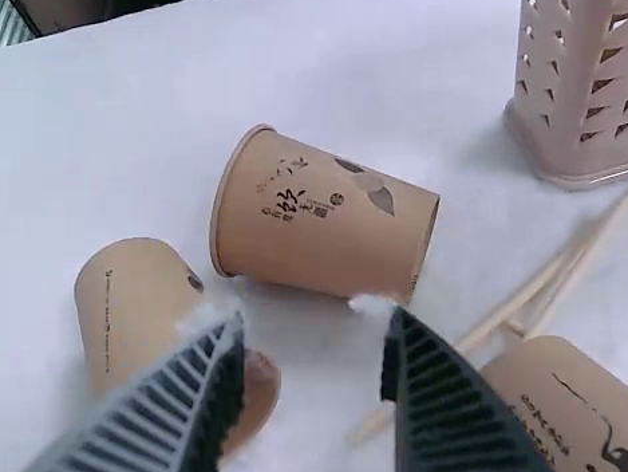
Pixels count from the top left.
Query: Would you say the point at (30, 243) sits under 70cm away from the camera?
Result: Yes.
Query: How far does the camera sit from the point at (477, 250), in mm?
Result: Roughly 291mm.
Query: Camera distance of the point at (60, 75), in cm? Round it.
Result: Roughly 44cm.
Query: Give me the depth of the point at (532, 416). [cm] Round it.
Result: Roughly 19cm.
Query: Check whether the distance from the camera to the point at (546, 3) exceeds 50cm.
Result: No.
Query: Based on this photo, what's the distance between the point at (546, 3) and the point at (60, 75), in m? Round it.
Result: Roughly 0.34m.
